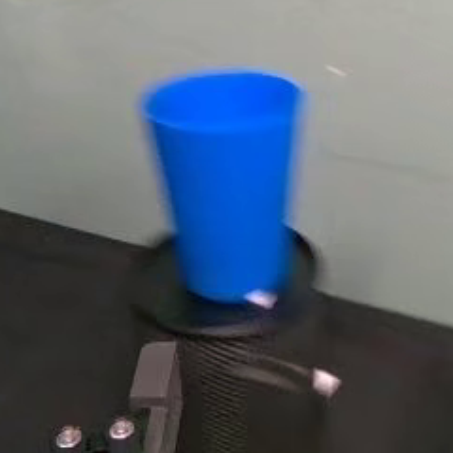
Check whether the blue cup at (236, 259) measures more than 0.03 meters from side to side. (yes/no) yes
